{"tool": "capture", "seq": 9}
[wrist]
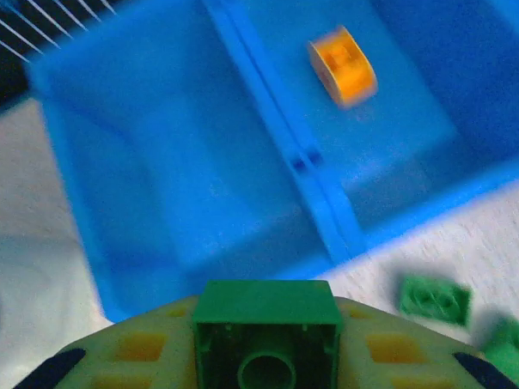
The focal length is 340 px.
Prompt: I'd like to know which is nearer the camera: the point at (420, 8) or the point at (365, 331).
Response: The point at (365, 331)

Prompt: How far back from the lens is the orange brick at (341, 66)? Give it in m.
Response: Around 0.281 metres

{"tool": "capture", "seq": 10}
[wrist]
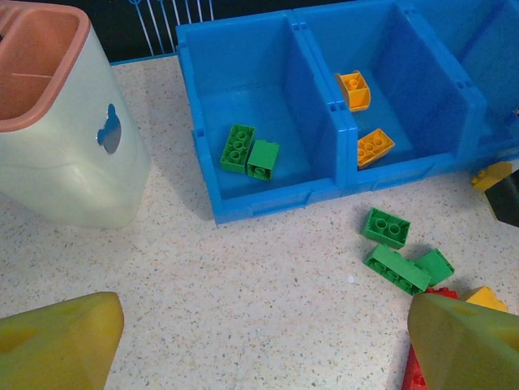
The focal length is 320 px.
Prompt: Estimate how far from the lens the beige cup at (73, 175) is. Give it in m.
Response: Around 0.272 metres

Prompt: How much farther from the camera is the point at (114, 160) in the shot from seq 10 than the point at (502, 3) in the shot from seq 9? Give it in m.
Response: 0.127 metres

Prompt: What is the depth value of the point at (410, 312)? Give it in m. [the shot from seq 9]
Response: Around 0.257 metres

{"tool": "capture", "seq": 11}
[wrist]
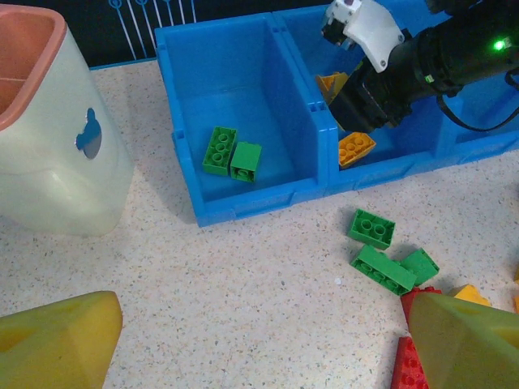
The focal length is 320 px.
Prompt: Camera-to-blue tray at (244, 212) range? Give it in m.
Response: Around 0.365 metres

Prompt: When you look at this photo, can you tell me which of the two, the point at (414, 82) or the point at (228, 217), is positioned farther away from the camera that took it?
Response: The point at (228, 217)

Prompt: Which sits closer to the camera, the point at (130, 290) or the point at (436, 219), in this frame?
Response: The point at (130, 290)

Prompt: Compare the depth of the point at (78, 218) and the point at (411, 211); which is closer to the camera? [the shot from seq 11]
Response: The point at (78, 218)

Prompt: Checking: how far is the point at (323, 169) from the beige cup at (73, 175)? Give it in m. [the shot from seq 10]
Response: Around 0.264 metres

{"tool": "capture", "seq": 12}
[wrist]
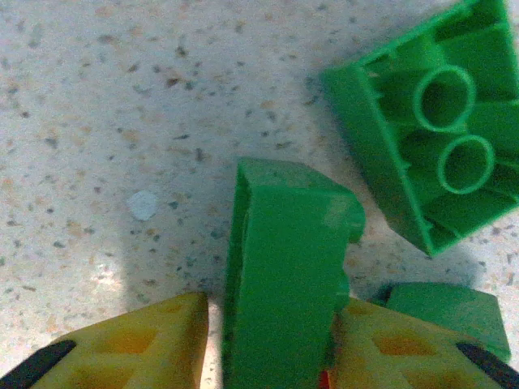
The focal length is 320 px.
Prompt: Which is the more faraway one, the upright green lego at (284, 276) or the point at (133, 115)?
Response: The point at (133, 115)

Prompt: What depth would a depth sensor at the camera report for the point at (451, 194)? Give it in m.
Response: Around 0.084 metres

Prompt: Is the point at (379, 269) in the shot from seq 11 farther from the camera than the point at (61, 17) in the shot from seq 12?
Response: Yes

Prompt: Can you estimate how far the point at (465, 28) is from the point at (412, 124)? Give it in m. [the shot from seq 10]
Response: Around 0.196 metres

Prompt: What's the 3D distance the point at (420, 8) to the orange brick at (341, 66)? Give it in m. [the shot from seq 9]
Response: Around 0.071 metres

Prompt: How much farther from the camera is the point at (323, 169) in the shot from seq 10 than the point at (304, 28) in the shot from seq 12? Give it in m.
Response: 0.307 metres

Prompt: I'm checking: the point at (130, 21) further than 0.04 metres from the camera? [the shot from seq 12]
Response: Yes

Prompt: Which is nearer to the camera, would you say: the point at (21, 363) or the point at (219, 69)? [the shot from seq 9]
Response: The point at (21, 363)

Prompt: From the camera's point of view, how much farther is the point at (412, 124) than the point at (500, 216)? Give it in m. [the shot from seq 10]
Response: Around 0.098 metres

